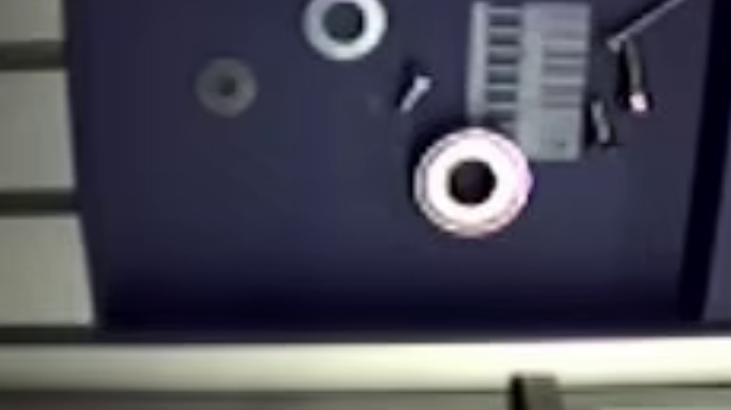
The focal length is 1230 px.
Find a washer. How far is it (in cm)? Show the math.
Pixel: (471, 173)
Edges: (433, 223), (513, 142)
Size in the image = √((513 - 433)² + (223 - 142)²) = 114 px
Actual size ≈ 3.5 cm
Distance from the camera = focal length × actual size / size in the image = 1230 × 3.5 / 114 = 37.8 cm
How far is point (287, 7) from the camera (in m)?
0.355
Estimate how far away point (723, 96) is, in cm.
36.2
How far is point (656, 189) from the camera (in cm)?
38.8
